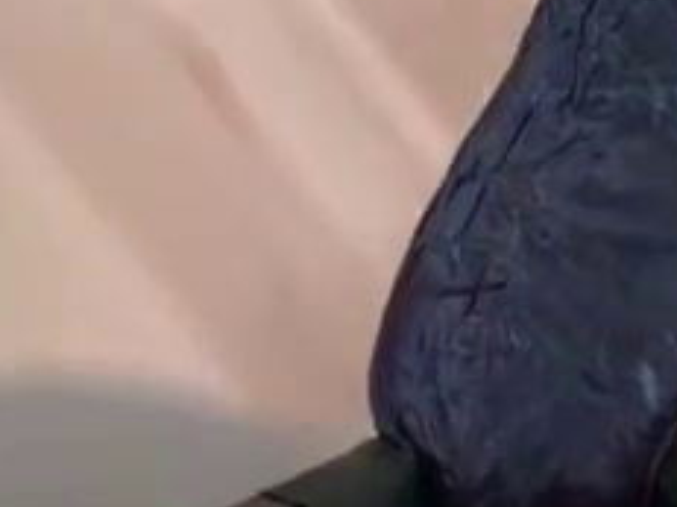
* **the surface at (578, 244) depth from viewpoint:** 10 centimeters
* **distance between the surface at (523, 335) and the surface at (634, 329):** 1 centimeter
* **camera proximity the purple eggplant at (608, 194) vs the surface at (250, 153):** the purple eggplant at (608, 194)
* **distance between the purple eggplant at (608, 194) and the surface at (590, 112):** 1 centimeter
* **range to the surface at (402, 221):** 27 centimeters
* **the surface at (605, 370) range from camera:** 10 centimeters
